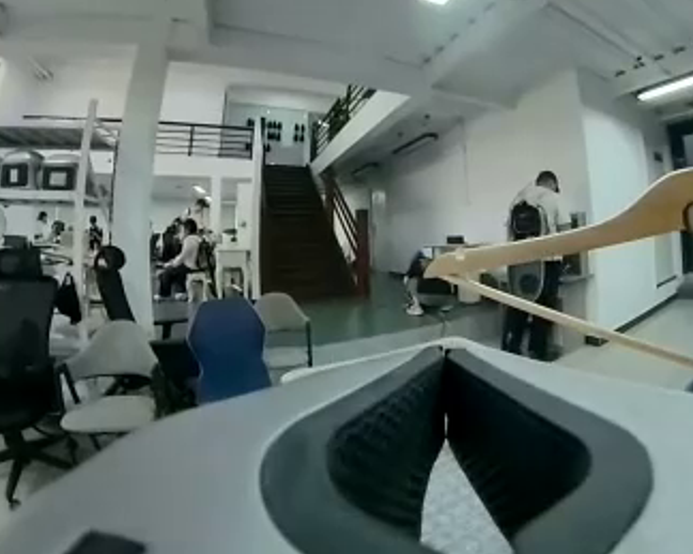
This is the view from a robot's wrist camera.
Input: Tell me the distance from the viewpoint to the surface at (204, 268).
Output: 4.52 meters
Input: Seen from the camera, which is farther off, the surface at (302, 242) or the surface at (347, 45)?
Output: the surface at (302, 242)
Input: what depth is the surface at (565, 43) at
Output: 1.84 meters
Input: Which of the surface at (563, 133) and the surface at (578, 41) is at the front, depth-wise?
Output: the surface at (578, 41)
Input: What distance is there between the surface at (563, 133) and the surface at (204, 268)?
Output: 4.70 meters
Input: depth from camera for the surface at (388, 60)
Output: 2.52 meters
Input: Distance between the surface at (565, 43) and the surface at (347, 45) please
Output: 1.97 meters
